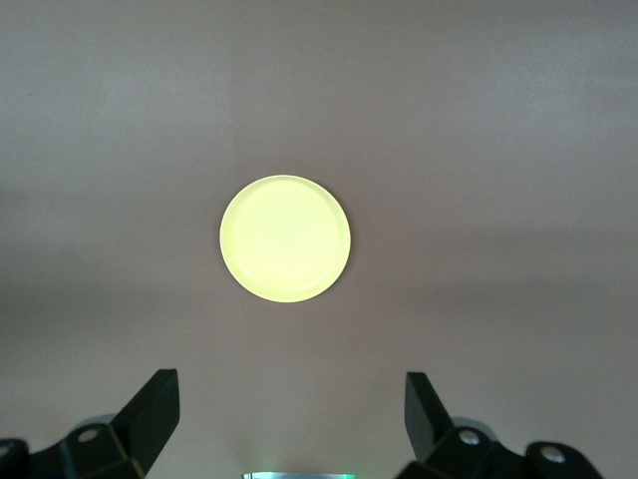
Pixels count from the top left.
In the pointing direction, the distance still to close between the jaws and the yellow plate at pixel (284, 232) is 40.2 centimetres.
Laterally, the yellow plate lies away from the gripper tips by 3.9 centimetres left.
In this camera frame, the fingers aim at the yellow plate once they move up.
